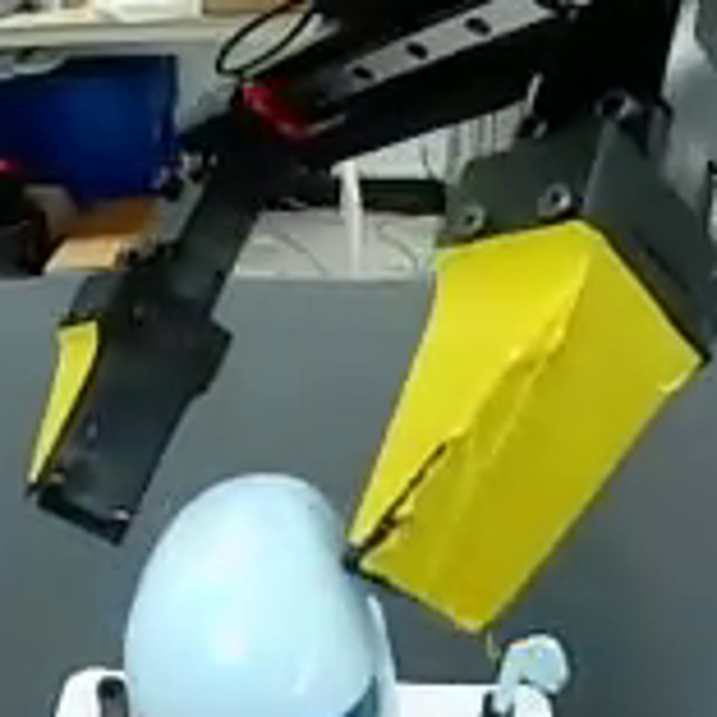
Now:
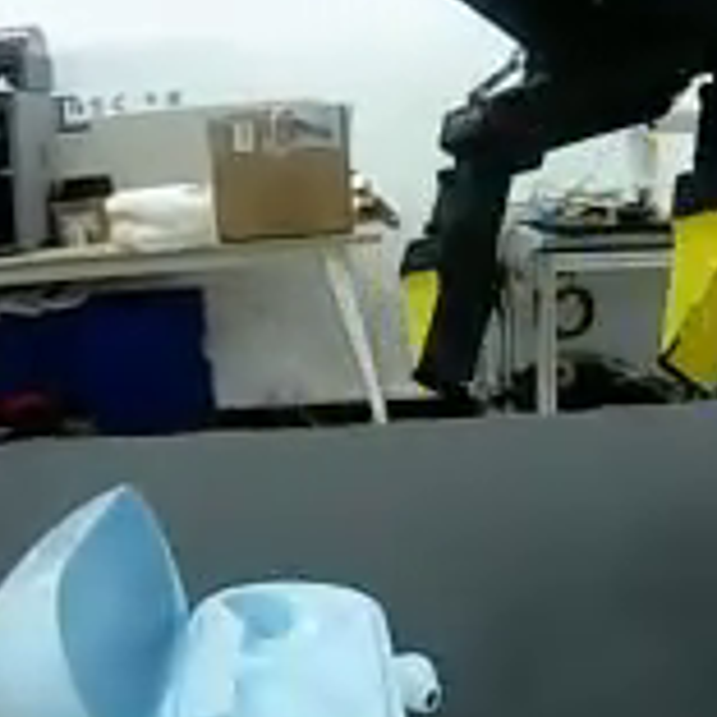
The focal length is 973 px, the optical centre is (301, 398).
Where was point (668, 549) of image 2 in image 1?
[716, 473]
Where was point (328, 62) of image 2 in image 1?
out of view
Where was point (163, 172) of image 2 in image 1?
out of view
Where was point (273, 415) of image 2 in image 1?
hidden
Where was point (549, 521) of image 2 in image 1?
hidden
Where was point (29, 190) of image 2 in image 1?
out of view
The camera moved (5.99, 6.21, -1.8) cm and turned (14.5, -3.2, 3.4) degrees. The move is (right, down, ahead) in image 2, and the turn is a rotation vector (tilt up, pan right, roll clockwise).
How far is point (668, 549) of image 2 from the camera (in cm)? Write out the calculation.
Same point in image 1: (716, 473)
Lens distortion: too large to triangulate
Estimated depth ≈ 42.6 cm
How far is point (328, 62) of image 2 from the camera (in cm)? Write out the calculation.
Same point in image 1: out of view, so can't triangulate
Estimated depth ≈ 291.2 cm
